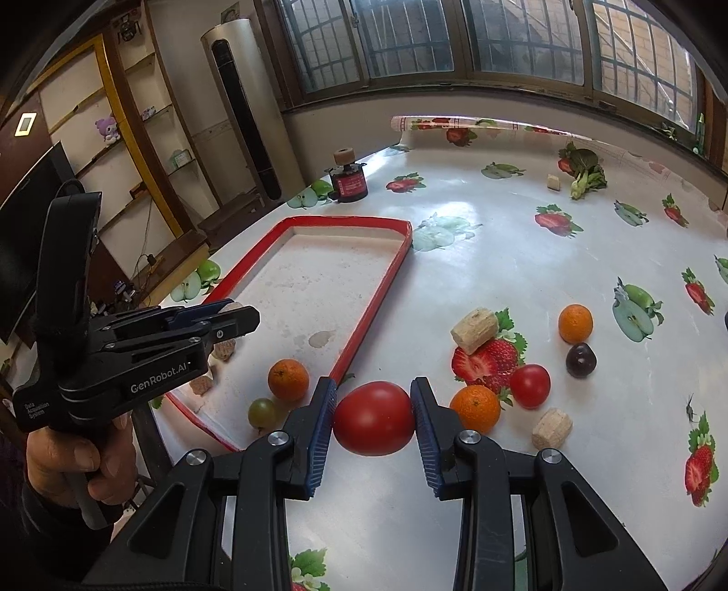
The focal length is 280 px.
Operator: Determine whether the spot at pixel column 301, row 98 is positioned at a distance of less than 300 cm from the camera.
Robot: Yes
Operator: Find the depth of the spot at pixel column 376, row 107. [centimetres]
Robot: 132 cm
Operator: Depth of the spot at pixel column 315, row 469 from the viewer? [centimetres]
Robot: 7 cm
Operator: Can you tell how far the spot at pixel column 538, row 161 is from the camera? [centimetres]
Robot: 45 cm
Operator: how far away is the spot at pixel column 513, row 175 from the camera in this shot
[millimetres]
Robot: 430 mm
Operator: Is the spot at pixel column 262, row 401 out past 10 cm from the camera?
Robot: Yes
